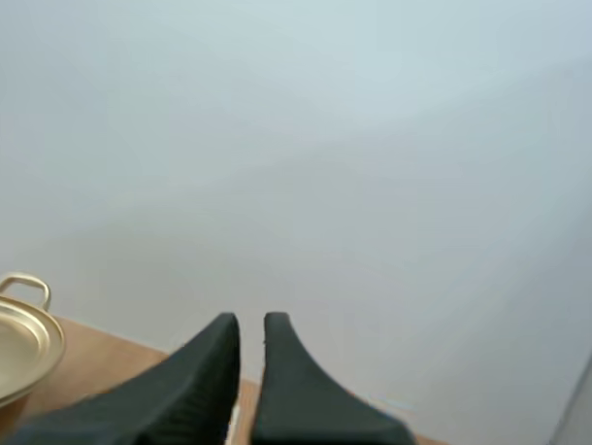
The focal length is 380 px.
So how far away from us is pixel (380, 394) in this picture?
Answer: The camera is 49.6 centimetres from pixel (380, 394).
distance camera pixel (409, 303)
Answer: Looks like 47.9 centimetres.
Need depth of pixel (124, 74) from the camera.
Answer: Estimated at 44.1 centimetres.
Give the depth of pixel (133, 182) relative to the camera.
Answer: Pixel (133, 182) sits about 46.4 centimetres away.
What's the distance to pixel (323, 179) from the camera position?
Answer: 45.8 centimetres.
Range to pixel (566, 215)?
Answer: About 46.0 centimetres.
